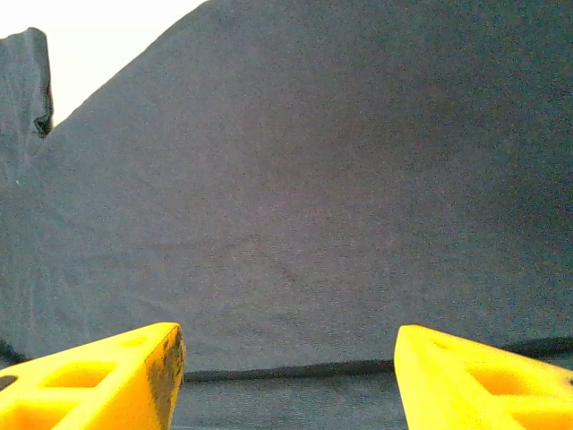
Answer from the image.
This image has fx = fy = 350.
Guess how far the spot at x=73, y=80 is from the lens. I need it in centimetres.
About 27.5 centimetres.
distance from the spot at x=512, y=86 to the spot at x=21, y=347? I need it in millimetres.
Close to 465 millimetres.
